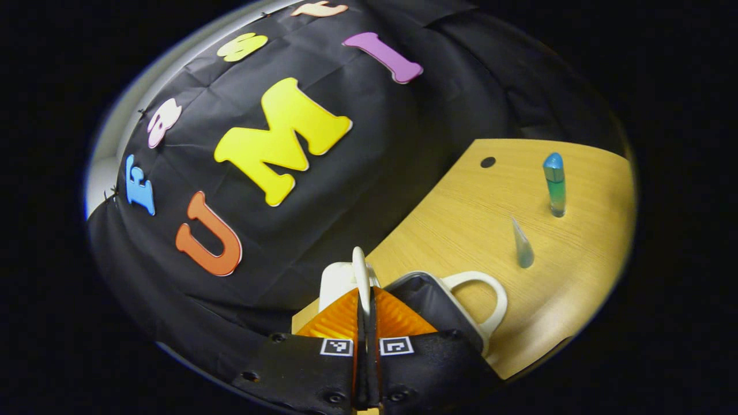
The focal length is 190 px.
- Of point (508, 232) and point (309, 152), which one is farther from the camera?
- Point (309, 152)
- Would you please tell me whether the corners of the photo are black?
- Yes, they are.
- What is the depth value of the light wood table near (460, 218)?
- 408 mm
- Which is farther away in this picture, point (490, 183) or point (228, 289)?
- Point (228, 289)
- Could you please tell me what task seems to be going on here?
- Gripping a cup by its handle
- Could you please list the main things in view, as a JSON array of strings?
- ["colourful letters", "black cloth", "light wood table", "white-handled cup", "clear pointed object", "blue and green upright object", "gripper with orange fingers", "square black-and-white markers"]
